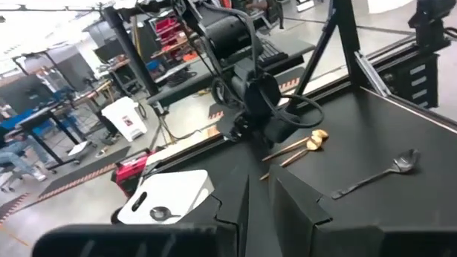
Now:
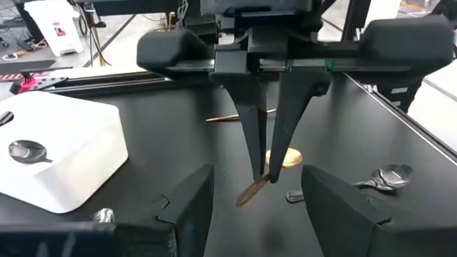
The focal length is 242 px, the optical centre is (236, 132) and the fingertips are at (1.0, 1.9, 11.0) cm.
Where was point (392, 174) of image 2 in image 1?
[402, 160]
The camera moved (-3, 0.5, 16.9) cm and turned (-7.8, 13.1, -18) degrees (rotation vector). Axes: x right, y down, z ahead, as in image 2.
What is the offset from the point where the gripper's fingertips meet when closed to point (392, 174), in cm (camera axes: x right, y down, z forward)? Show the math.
In image 1: (402, 160)
Lens distortion: small
With the camera's turn undone = (402, 160) rotated by (7.8, -13.1, 18) degrees = (320, 162)
Parallax in x = 320 − 392 = -72 px
Pixels from centre = 320 − 236 = 84 px
Depth = (focal length × move right − pixels from centre × move ahead) / parallax = (242 × (-3) − 84 × 16.9) / (-72) = (-726 − 1419.6) / (-72) = -2145.6 / (-72) = 29.8 cm
Right of the camera ≈ 19.4 cm
Down from the camera ≈ 5.3 cm
From the fingertips = (right, down, depth) − fingertips = (19.4, 5.3, 29.8) − (1.0, 1.9, 11.0) = (18.4, 3.4, 18.8) cm
Between the fingers? no
